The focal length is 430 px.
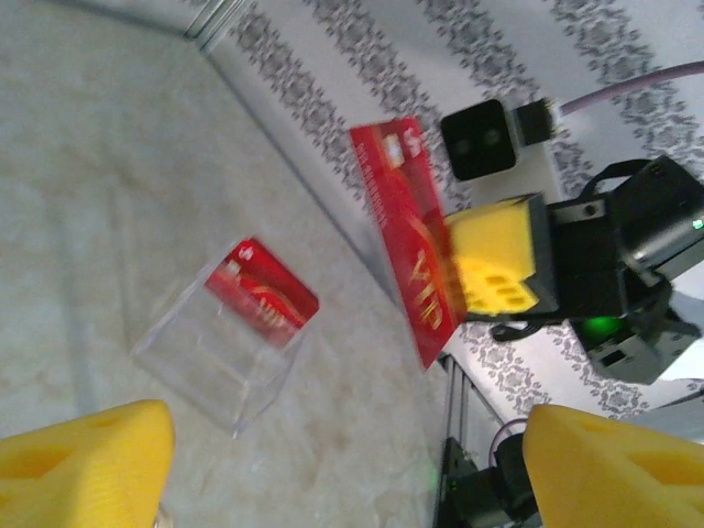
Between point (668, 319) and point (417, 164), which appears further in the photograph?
point (668, 319)

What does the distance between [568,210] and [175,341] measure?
0.296 m

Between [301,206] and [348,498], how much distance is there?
42.2 cm

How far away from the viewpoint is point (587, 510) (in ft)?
0.236

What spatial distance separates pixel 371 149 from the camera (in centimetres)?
14.3

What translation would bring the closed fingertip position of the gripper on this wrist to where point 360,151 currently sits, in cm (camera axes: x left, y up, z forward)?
(-0.4, 7.1, 4.5)

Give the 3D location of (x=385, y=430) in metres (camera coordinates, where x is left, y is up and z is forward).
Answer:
(-0.048, -0.193, 0.512)

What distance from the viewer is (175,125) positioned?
1.714 feet

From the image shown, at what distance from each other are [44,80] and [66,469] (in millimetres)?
453

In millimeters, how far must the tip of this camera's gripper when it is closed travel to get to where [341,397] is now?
403

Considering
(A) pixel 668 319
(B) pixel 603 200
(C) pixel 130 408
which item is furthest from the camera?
(A) pixel 668 319

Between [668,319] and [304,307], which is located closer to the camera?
[668,319]

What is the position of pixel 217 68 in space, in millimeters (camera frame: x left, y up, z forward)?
(213, 333, 719)

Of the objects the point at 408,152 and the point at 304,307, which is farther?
the point at 304,307

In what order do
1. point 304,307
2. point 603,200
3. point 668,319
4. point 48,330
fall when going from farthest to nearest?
point 304,307
point 668,319
point 48,330
point 603,200

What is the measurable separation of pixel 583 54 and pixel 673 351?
487 millimetres

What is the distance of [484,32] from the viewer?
2.099 feet

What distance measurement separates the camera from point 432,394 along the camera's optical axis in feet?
2.193

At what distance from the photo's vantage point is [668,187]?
25.4 centimetres

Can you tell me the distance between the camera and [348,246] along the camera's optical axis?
2.378 ft

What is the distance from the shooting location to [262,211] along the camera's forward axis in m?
0.574

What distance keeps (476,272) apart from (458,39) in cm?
59.2

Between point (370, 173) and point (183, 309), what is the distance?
28.3 cm

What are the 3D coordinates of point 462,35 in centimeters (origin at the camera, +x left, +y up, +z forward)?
(-17.8, 35.1, 64.9)

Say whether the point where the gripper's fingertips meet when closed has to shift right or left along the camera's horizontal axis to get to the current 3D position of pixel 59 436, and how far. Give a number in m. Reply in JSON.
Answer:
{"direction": "left", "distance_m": 0.050}

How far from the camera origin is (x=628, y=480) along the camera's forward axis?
6.3cm

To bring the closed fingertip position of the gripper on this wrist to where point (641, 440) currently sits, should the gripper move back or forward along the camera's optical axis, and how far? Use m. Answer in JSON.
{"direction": "back", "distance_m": 0.020}
